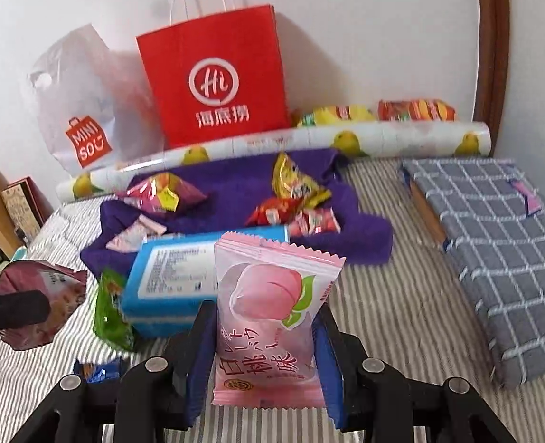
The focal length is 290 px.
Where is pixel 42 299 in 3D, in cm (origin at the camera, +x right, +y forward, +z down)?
(-12.6, 12.0, 4.1)

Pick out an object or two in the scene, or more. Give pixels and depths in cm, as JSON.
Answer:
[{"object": "pink peach packet", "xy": [268, 315], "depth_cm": 10.5}]

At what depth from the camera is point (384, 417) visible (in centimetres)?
5.5

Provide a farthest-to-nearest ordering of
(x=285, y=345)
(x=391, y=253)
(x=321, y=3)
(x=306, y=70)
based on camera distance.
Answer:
1. (x=306, y=70)
2. (x=321, y=3)
3. (x=391, y=253)
4. (x=285, y=345)

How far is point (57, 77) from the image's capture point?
35.7cm

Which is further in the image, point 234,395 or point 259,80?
point 259,80

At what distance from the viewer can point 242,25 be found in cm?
38.0

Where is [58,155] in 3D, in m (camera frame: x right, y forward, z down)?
(-0.453, 0.492, -0.147)

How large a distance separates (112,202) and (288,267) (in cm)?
39.1

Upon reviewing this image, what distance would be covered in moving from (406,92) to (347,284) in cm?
48.1

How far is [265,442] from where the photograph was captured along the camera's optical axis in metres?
0.18

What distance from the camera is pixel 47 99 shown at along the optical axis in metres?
0.39

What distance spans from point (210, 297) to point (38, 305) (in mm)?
136

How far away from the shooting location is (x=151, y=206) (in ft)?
1.22

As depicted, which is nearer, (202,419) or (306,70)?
(202,419)

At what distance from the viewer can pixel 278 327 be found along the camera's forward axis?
105 mm

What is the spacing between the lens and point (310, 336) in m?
0.11

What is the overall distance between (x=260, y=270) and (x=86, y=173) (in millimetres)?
542
